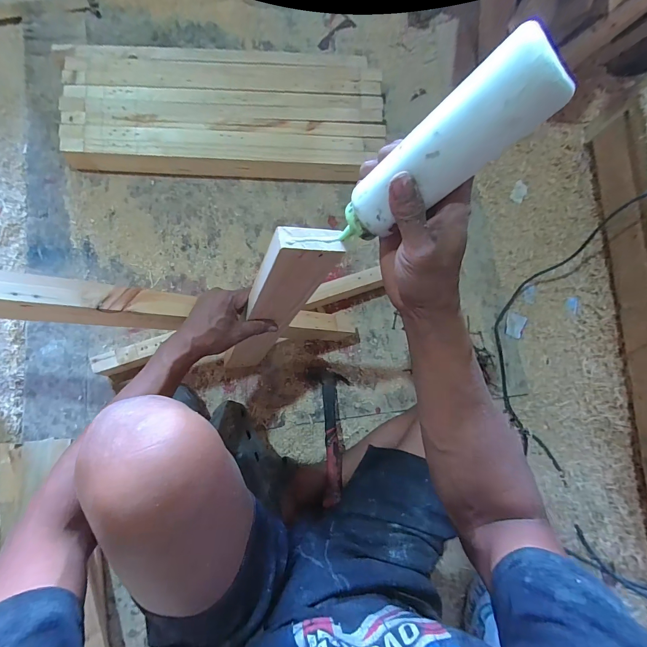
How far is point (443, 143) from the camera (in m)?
0.232
